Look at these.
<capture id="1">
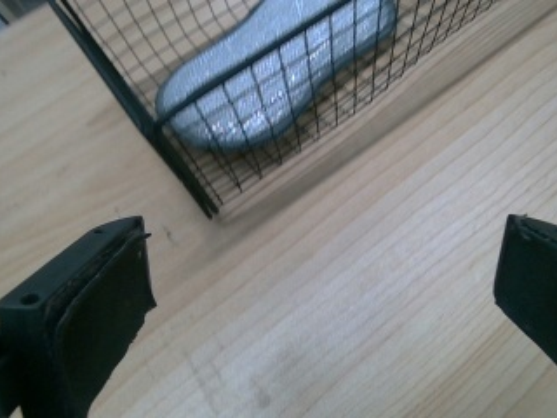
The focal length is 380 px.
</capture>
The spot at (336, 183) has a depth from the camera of 21.2 cm.
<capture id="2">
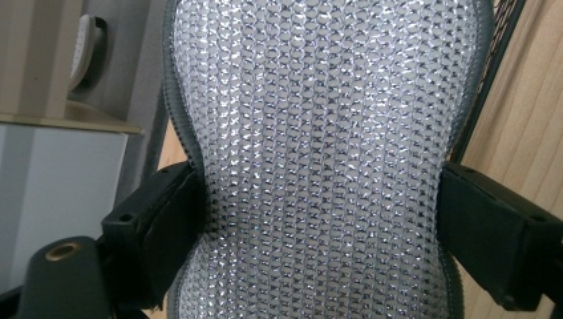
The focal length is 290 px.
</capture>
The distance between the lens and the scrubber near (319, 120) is 7.9 cm.
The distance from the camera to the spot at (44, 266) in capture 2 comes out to 5.9 cm.
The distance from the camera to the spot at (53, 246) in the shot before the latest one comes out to 23.3 cm.
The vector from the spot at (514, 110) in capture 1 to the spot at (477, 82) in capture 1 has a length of 2.8 cm.
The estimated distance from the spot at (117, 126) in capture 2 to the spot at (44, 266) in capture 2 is 141.2 cm.
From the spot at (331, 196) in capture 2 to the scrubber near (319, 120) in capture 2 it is 2.1 cm.
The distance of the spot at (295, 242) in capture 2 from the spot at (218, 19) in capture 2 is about 6.5 cm.
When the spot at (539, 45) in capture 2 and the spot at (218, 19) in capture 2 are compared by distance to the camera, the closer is the spot at (218, 19) in capture 2.
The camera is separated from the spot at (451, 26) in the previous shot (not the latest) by 24.6 cm.
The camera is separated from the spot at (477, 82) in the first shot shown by 22.4 cm.
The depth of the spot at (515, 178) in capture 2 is 19.6 cm.
